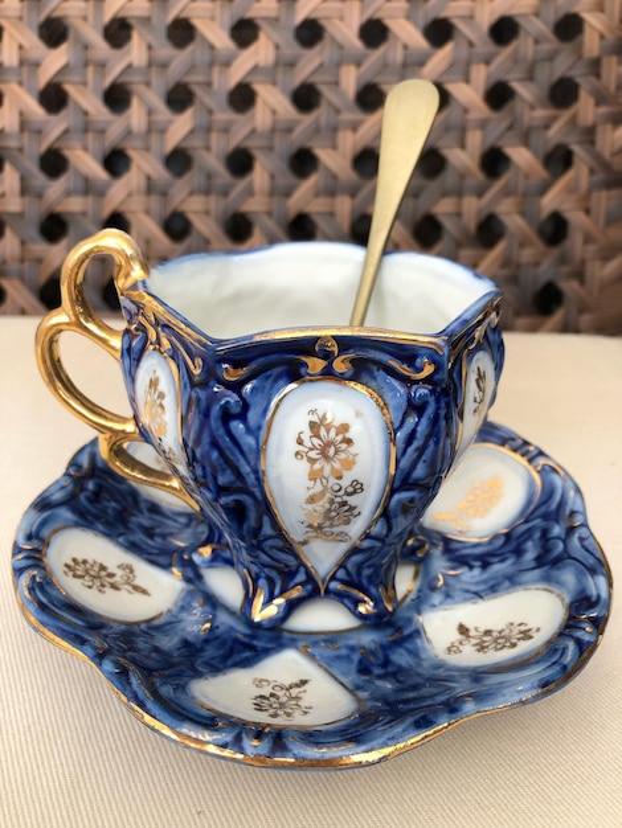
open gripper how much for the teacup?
About 73mm.
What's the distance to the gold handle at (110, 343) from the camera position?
307mm.
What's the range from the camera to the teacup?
I'd estimate 271mm.
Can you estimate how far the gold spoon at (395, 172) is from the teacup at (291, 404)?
roughly 91mm
